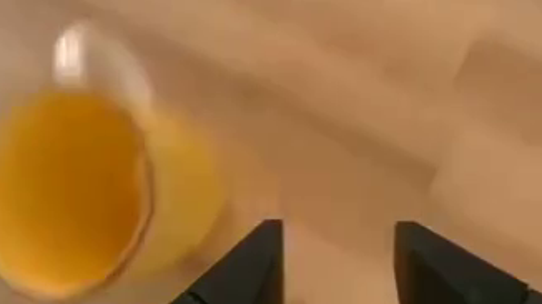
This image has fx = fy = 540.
Question: A shout from the camera bounces off each object. Which of the pale handle @ <97, 52> or the mug @ <80, 193> sends its echo back slower?
Answer: the pale handle

Question: To make the pale handle @ <97, 52> as far from the camera as the mug @ <80, 193>, which way would the pale handle @ <97, 52> need to move, toward the camera or away from the camera?
Answer: toward the camera

Question: If a plan requires the mug @ <80, 193> to be left of the gripper in the camera view, is that requirement met?
Answer: yes

Question: Sliding the camera sideways to get the pale handle @ <97, 52> out of the shot quickest, which way should it move, left or right?
Answer: right

